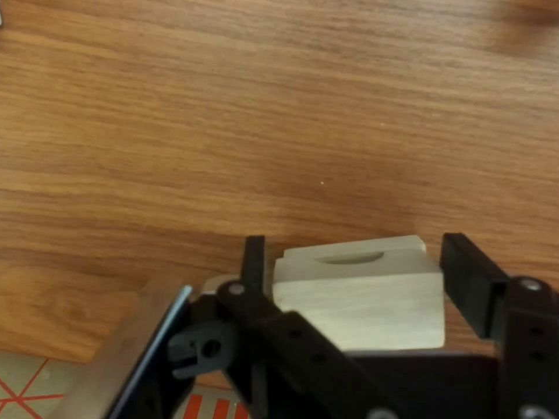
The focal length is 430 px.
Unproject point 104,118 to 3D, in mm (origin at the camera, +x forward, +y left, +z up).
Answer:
(196, 80, 42)

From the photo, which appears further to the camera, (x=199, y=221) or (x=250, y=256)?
(x=199, y=221)

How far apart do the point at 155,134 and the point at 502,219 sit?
163 millimetres

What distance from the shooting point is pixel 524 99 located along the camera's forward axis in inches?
7.11

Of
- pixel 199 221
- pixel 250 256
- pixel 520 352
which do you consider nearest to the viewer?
pixel 520 352

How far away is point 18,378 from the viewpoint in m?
0.228

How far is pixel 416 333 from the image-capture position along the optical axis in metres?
0.154

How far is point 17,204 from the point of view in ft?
0.686

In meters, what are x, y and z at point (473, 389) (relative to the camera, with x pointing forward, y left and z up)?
(0.084, -0.039, -0.036)

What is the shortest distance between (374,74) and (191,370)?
0.138m

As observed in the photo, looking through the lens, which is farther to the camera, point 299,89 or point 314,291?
point 299,89

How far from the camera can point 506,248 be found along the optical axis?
0.195 m

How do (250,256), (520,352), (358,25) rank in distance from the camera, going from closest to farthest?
(520,352) < (250,256) < (358,25)

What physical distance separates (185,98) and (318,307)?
10.8 cm

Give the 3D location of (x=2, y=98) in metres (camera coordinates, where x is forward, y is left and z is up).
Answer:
(0.198, 0.126, 0.051)

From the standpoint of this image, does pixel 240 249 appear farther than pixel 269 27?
Yes

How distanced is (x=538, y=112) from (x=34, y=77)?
223 millimetres

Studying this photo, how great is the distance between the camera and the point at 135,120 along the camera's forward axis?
19.6 centimetres

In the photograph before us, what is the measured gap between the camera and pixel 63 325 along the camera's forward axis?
8.76 inches

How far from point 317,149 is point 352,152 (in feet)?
0.052

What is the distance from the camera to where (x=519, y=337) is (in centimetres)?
9.1

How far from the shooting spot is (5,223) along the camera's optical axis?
0.212 meters

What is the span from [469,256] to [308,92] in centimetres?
9.5
